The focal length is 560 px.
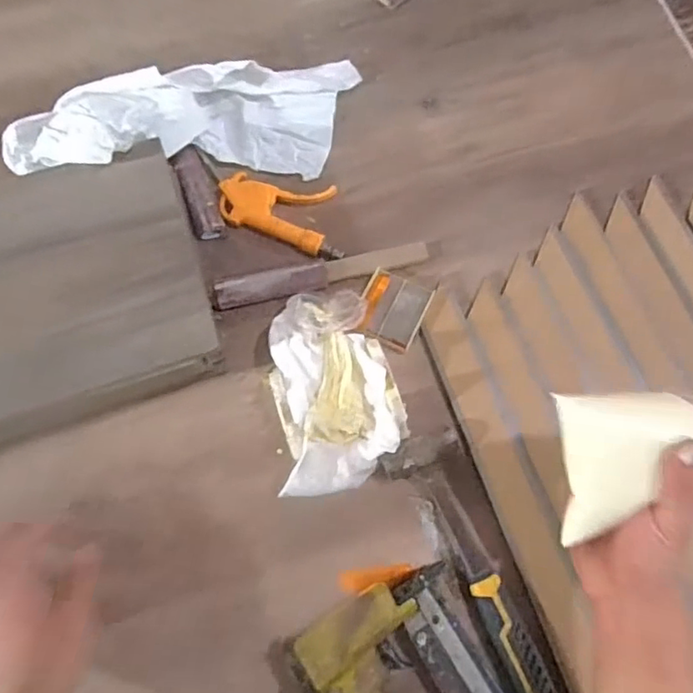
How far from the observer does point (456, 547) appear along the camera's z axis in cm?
50.4

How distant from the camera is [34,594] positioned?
45.7 centimetres

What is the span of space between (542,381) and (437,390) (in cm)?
10.2

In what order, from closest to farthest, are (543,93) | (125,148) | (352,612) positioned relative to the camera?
(352,612)
(125,148)
(543,93)

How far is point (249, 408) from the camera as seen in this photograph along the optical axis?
0.55m

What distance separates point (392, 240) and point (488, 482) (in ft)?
0.89

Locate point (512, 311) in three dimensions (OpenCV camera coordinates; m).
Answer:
(0.172, -0.036, 0.571)

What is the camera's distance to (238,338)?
0.58 meters

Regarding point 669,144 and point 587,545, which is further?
point 669,144

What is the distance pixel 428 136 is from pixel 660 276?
0.30 meters

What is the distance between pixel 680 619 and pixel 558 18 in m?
0.67

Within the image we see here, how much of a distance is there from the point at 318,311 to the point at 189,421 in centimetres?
16.5

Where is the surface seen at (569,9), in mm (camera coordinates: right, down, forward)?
(280, -422, 675)

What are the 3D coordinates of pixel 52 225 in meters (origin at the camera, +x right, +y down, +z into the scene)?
(-0.288, -0.119, 0.556)

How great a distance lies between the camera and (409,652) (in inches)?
18.56

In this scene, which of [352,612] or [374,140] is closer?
[352,612]

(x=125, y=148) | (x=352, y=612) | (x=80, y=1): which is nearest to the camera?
(x=352, y=612)

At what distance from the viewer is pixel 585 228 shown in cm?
59.6

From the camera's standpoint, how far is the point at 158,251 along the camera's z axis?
1.729 feet

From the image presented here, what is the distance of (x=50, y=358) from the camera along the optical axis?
21.60 inches

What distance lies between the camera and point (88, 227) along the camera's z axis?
0.55 metres

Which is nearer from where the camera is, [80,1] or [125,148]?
[125,148]

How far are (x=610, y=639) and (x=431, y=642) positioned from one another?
147 mm
